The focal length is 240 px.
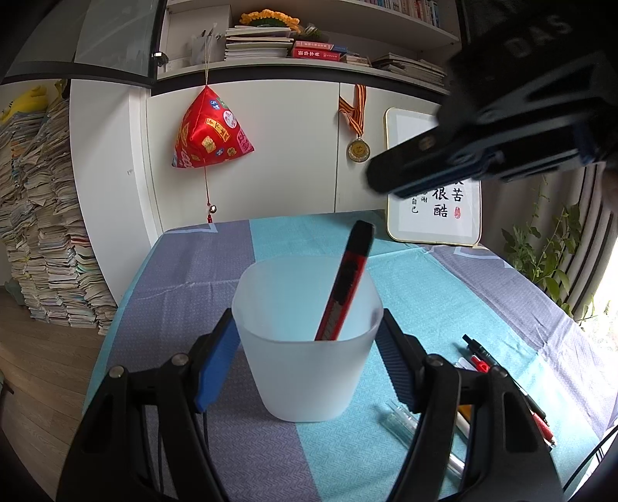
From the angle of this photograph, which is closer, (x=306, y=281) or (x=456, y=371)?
(x=456, y=371)

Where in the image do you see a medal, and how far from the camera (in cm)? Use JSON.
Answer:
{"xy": [358, 149], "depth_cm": 61.2}

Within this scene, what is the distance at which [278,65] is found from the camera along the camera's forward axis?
47.5cm

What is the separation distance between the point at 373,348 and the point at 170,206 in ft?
2.059

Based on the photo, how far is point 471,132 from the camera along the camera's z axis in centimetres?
5.4

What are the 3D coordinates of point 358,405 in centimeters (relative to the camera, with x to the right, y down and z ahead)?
(3.5, 11.1, 14.4)

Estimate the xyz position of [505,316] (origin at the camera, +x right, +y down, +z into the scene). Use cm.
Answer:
(23.8, 7.9, 20.9)

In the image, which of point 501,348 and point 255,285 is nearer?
point 255,285

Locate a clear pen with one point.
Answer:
(402,421)

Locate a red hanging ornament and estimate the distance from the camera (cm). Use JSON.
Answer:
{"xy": [211, 131], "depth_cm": 39.4}

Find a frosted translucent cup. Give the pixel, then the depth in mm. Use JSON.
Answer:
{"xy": [305, 371], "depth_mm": 92}

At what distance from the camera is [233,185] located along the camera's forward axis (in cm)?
59.2

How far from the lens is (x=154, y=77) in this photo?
38.4cm

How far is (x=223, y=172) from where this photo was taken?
568mm

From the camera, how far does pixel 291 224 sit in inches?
16.53

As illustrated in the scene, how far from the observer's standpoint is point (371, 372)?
0.557 ft

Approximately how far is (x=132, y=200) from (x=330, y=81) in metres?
0.616

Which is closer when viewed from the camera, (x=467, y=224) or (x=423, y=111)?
(x=467, y=224)

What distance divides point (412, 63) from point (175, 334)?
1008mm

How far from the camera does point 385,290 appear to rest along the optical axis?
26.4 centimetres

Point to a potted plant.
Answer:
(550, 264)
